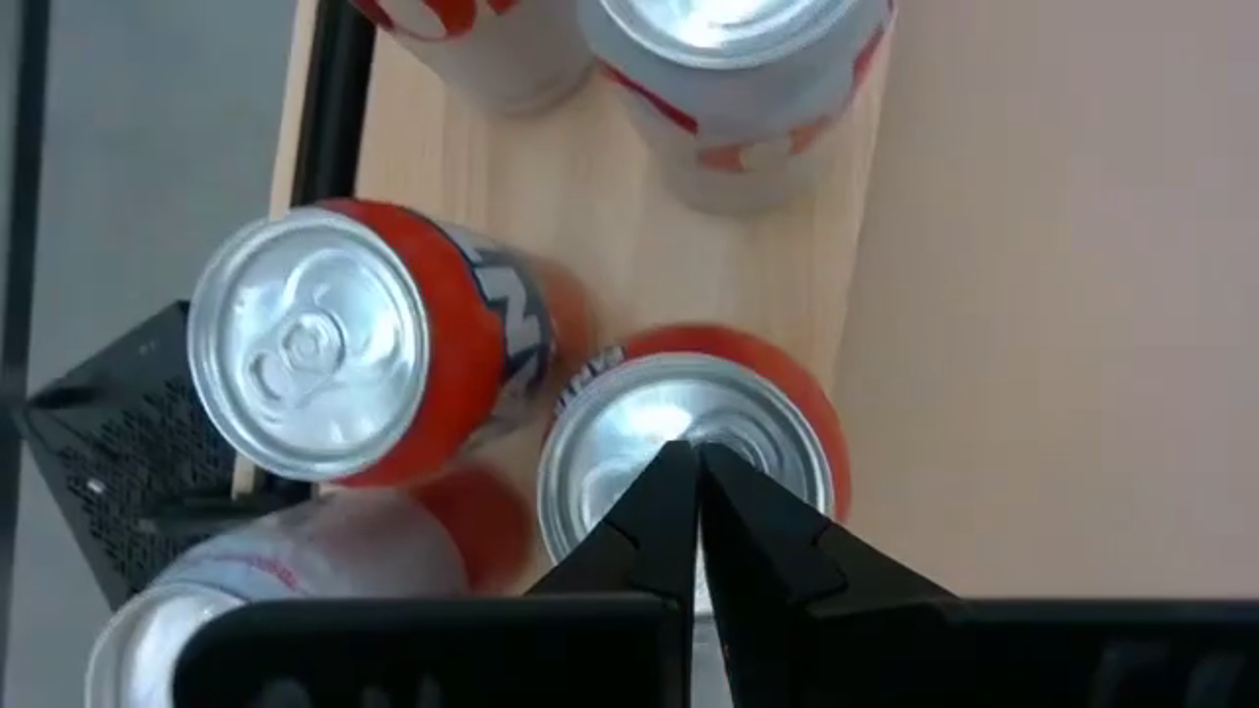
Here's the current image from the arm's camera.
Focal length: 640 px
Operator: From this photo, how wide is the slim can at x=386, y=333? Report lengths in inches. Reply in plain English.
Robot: Edge to edge, the slim can at x=386, y=333 spans 2.3 inches.
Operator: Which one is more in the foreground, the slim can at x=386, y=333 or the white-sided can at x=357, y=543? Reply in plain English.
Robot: Of the slim can at x=386, y=333 and the white-sided can at x=357, y=543, the camera is closer to the slim can.
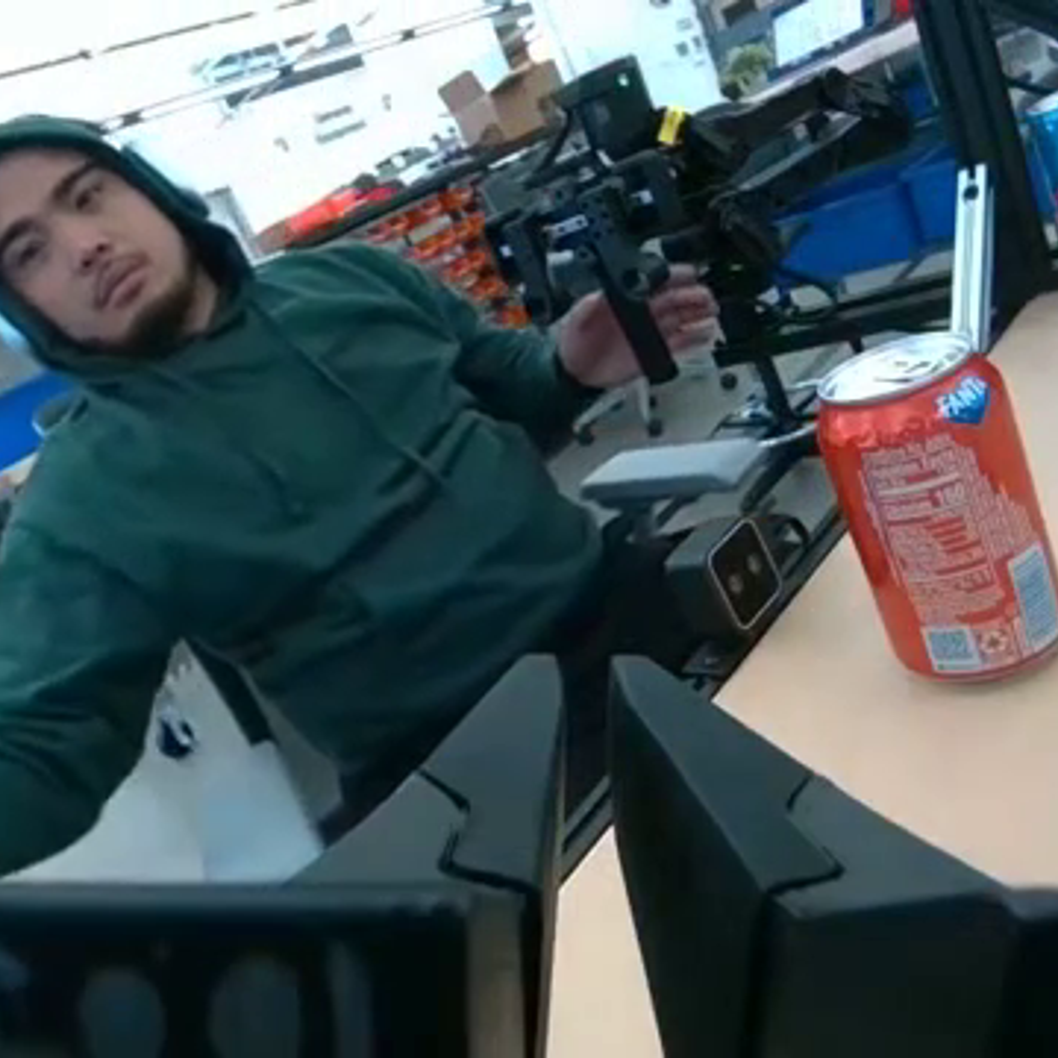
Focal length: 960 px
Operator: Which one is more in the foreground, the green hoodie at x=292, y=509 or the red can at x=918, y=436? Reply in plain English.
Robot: Of the green hoodie at x=292, y=509 and the red can at x=918, y=436, the camera is closer to the red can.
